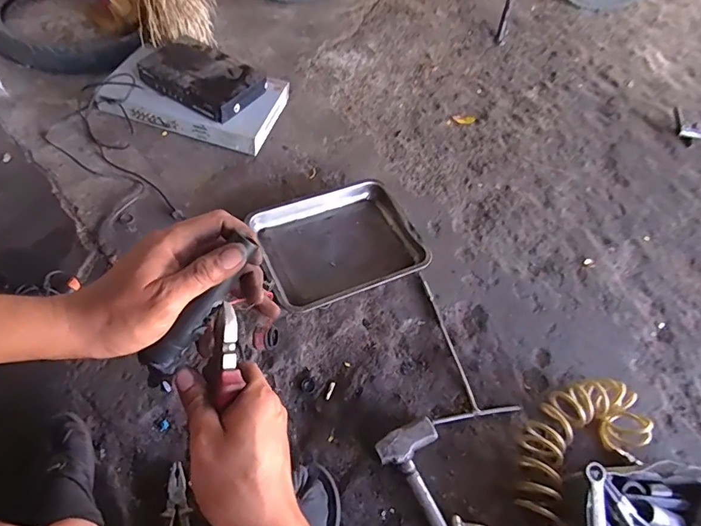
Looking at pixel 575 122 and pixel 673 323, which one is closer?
pixel 673 323

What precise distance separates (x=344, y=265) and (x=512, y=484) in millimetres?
516

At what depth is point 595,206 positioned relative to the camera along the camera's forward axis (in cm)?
119.1

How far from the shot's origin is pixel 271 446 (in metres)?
0.322

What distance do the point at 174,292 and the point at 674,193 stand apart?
4.398 feet

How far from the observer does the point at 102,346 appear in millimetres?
313

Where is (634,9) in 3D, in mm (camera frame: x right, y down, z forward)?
(1049, -941, 1732)

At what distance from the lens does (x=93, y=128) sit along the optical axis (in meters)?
1.056

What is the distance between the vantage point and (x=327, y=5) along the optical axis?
1.551m

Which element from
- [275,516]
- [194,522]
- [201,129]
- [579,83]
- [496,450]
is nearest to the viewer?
[275,516]

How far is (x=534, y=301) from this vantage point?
998 millimetres

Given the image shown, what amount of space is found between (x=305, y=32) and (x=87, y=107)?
0.726m

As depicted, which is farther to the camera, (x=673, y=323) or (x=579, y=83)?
(x=579, y=83)

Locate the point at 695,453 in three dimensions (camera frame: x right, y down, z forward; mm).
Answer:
(629, 348, 860)

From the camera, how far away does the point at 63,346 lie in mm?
306

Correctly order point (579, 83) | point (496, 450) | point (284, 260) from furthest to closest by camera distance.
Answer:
point (579, 83) > point (284, 260) > point (496, 450)

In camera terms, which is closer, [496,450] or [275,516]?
[275,516]

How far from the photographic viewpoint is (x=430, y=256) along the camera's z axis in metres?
0.978

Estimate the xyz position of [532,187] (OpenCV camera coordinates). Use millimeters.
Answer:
(469, -196, 1194)

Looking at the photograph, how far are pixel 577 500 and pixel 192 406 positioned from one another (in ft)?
2.148

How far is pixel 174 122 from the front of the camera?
109.4cm

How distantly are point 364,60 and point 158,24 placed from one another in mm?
602

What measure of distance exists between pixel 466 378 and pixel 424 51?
3.568 ft
